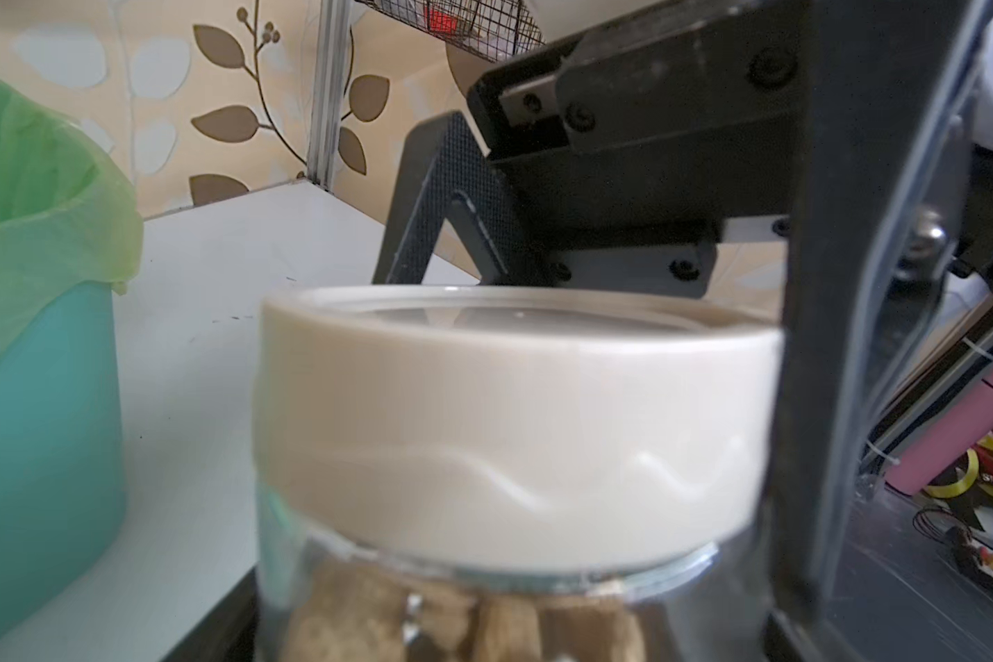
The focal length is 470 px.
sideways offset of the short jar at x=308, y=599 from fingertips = 1.0 in left
